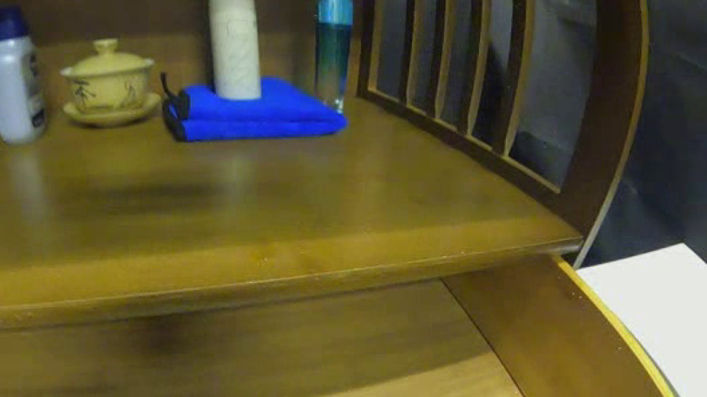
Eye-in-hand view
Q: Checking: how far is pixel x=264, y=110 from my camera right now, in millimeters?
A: The depth is 345 mm.
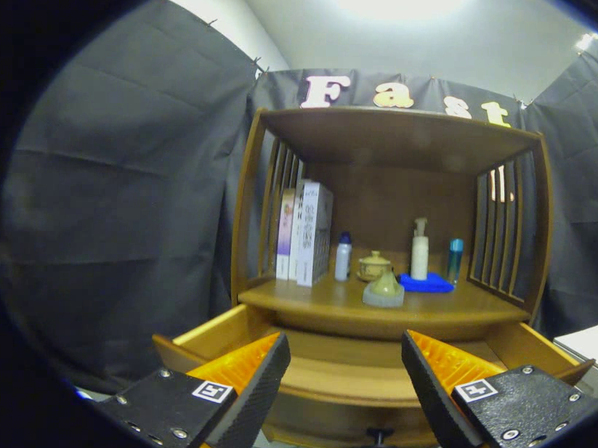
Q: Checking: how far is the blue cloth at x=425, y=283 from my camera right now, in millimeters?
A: The depth is 459 mm.
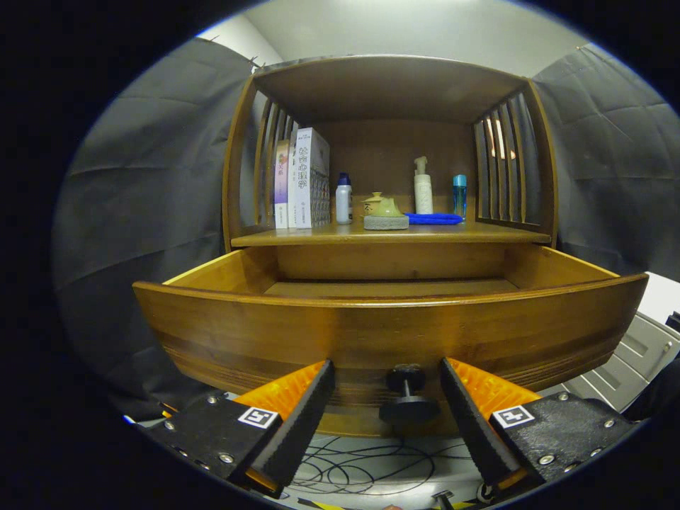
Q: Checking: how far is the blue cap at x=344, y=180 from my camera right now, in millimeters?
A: The depth is 523 mm.
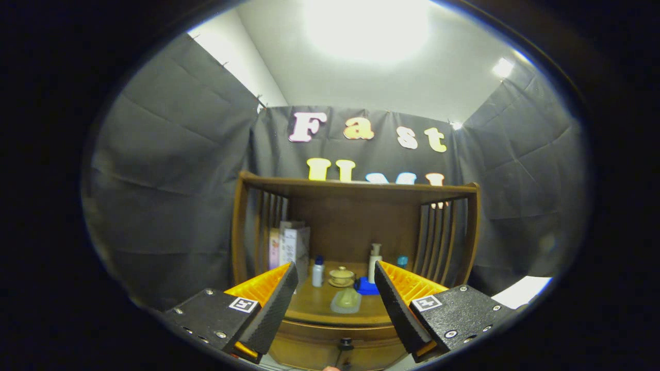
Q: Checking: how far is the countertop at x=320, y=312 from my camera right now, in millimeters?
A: The depth is 334 mm.
